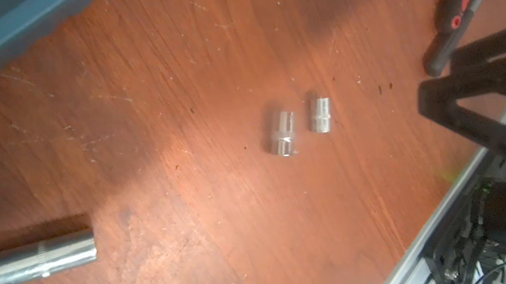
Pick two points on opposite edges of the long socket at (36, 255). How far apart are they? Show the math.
Actual size ≈ 1.6 cm
Edge pixels: (33, 244), (42, 277)
Size in pixels = √((42 − 33)² + (277 − 244)²) = 34 px
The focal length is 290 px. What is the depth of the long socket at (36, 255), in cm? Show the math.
Distance = focal length × actual size ÷ size in pixels = 290 × 1.6 ÷ 34 = 13.6 cm
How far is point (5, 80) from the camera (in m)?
0.14
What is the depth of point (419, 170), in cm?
28.6
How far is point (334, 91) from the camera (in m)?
0.23
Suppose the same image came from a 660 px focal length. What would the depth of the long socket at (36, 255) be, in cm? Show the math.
Distance = focal length × actual size ÷ size in pixels = 660 × 1.6 ÷ 34 = 31.1 cm
